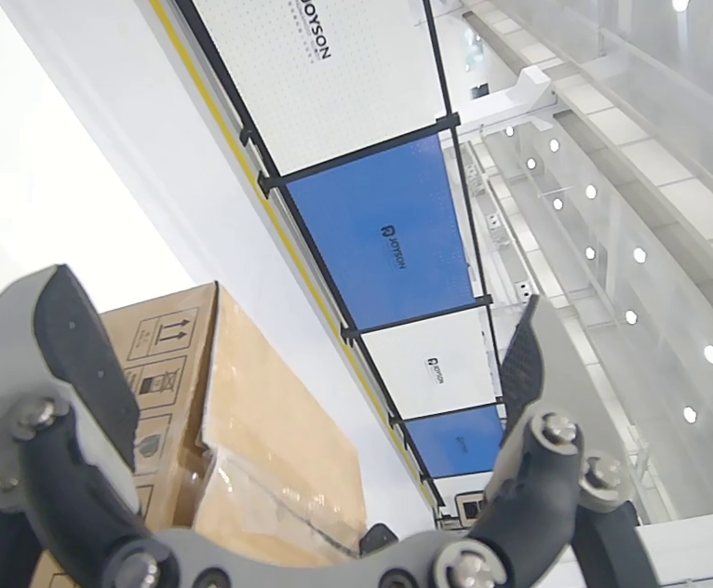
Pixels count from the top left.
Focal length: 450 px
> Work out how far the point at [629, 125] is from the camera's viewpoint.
251.1 in
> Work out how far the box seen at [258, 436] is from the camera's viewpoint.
11.7 in
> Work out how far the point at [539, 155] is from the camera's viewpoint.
309.4 in
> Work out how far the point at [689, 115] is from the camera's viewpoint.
220.4 in
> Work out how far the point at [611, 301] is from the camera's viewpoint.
283.3 in
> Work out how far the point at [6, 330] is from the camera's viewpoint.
3.0 in
